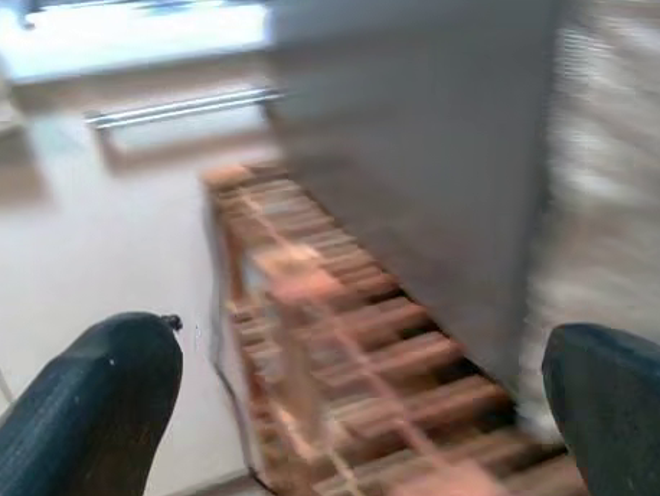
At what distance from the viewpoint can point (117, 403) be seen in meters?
0.073

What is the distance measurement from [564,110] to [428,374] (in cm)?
22.1

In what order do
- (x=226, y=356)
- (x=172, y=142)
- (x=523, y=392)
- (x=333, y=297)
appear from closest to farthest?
(x=523, y=392), (x=333, y=297), (x=172, y=142), (x=226, y=356)

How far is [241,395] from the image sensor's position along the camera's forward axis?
871 millimetres

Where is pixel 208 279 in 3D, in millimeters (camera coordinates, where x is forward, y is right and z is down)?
(757, -157, 41)

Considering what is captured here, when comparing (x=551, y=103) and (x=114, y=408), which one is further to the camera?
(x=551, y=103)

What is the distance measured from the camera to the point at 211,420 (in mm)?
876

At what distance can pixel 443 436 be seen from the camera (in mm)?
359

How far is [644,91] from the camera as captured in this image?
22.8 centimetres

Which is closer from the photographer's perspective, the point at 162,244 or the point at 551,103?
the point at 551,103

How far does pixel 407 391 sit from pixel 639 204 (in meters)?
0.197

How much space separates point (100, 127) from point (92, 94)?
0.109ft

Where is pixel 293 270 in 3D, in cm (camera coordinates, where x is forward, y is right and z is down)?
(49.8, -3.1, 1.9)

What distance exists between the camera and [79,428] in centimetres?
6.4

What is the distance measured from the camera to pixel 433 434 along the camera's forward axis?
361 millimetres

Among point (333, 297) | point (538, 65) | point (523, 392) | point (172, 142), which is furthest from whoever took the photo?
point (172, 142)

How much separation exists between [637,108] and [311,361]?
10.96 inches

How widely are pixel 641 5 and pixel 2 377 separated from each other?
0.757 m

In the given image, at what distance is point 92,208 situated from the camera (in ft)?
2.143

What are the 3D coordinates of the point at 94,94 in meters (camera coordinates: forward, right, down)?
(0.597, -0.238, -0.154)

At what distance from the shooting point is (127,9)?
2.011ft

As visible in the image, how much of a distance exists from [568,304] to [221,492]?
86.6 cm

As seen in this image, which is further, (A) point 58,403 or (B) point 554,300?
(B) point 554,300
